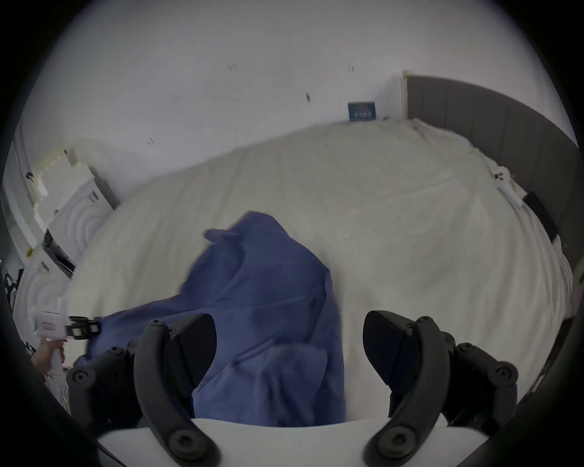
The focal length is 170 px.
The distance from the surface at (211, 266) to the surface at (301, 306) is 6in.
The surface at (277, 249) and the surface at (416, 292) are 8in apart.
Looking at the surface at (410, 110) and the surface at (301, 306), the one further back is the surface at (410, 110).
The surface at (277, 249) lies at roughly 10in from the camera.
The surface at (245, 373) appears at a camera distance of 6in.
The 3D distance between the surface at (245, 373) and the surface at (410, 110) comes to 48in.
